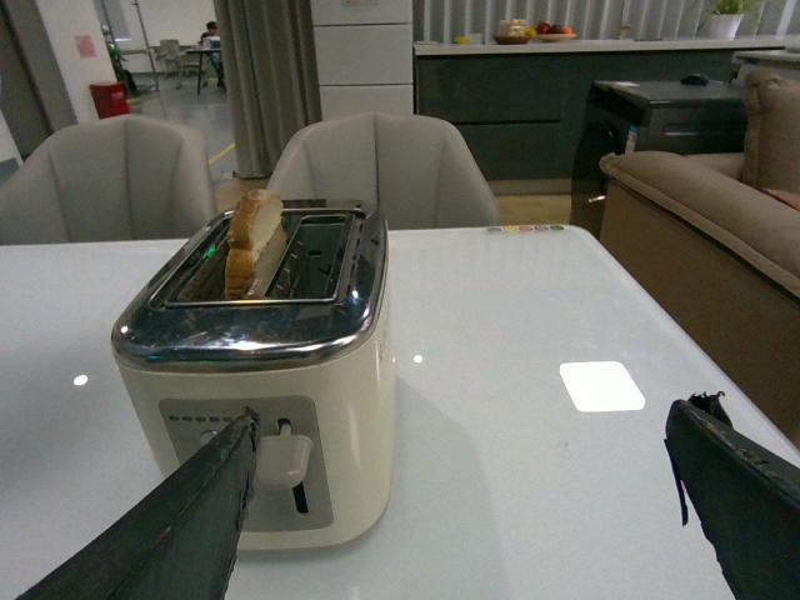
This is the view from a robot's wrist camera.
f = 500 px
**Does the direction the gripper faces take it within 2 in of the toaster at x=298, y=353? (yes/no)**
no

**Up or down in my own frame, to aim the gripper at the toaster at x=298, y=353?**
down

